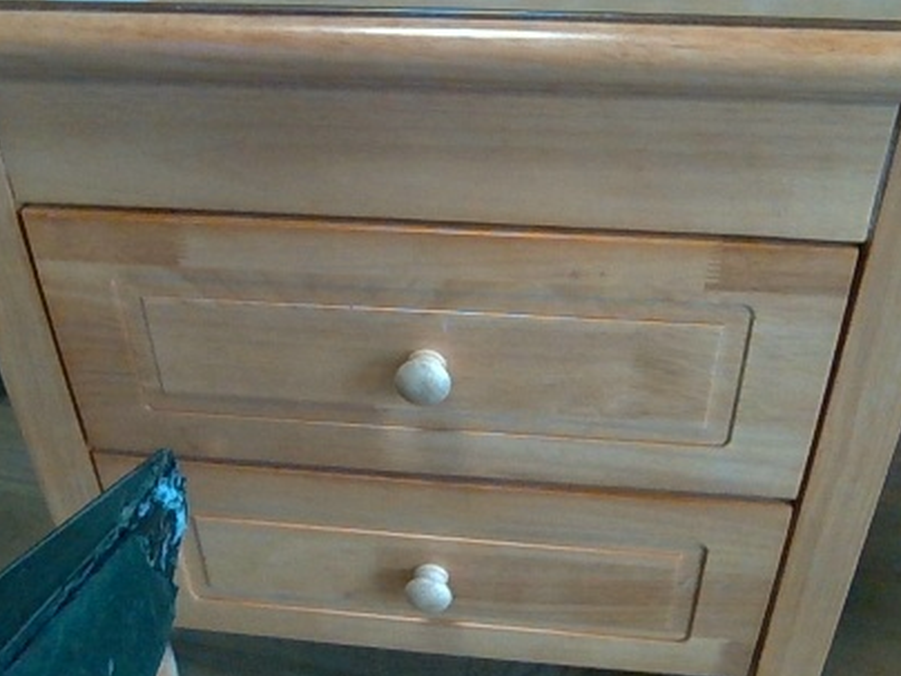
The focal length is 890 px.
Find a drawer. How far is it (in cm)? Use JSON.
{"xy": [603, 360], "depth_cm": 40.8}
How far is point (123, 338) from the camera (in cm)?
43.4
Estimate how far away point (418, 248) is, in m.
0.387
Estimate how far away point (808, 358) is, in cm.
39.5
